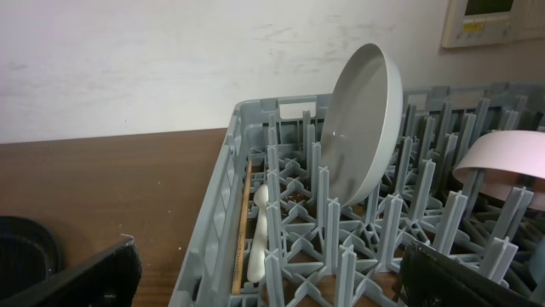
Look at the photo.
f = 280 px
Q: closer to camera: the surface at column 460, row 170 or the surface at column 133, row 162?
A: the surface at column 460, row 170
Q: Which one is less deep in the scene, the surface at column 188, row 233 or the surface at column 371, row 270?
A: the surface at column 371, row 270
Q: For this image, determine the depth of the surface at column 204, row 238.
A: 19.2cm
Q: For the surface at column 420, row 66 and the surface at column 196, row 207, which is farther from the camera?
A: the surface at column 420, row 66
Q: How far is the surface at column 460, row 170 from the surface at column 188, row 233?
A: 33.0cm
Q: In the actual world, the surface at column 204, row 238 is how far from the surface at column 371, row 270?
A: 17.1cm
